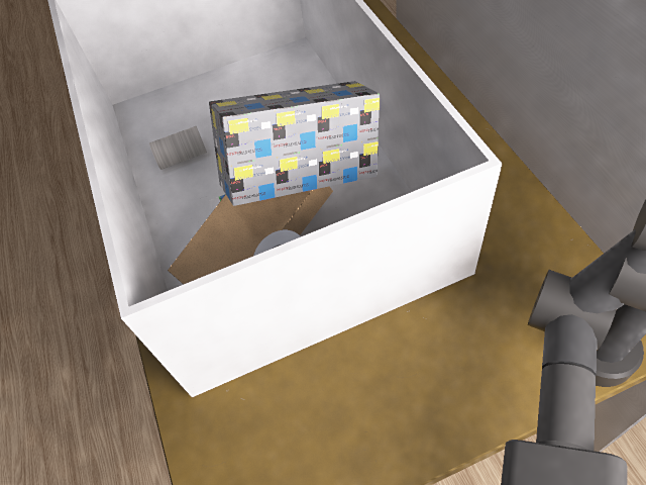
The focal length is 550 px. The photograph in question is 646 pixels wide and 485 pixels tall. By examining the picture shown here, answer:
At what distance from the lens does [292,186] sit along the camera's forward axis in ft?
2.123

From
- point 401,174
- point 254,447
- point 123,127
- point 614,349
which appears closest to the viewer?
point 614,349

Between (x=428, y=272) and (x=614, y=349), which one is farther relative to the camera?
(x=428, y=272)

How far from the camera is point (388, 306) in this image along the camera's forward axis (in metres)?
0.715

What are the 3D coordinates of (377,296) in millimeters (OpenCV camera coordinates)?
(66, 66, 680)

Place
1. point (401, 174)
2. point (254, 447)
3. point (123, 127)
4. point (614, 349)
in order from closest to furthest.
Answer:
point (614, 349), point (254, 447), point (401, 174), point (123, 127)

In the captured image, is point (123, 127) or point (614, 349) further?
point (123, 127)

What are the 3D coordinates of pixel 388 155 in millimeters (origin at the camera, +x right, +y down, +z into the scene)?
(102, -137, 868)

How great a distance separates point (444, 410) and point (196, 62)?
2.433 feet

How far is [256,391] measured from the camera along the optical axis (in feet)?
2.243

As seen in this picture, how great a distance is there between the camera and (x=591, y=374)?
0.514m

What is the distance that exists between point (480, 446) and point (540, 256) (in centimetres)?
27.2

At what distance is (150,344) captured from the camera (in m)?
0.559

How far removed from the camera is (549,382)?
0.516m

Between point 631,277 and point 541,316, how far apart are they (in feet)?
0.302

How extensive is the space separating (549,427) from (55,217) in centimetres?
159.3

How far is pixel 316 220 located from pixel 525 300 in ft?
1.013

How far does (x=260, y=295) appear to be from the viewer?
57.2 cm

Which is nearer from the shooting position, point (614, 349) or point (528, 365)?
point (614, 349)

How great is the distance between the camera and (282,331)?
2.137ft

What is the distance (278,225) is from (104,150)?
0.838 feet

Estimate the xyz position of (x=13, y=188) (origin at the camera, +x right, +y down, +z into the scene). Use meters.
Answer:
(-0.994, -0.173, 1.778)

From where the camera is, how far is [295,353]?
0.707 m
